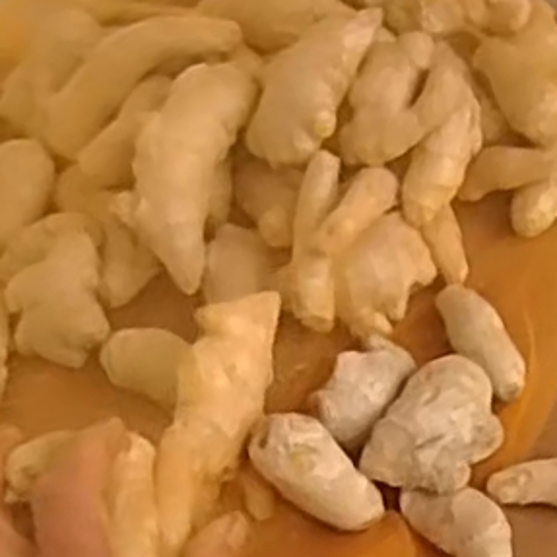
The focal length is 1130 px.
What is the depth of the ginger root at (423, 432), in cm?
47.1
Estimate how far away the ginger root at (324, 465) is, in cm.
45.2
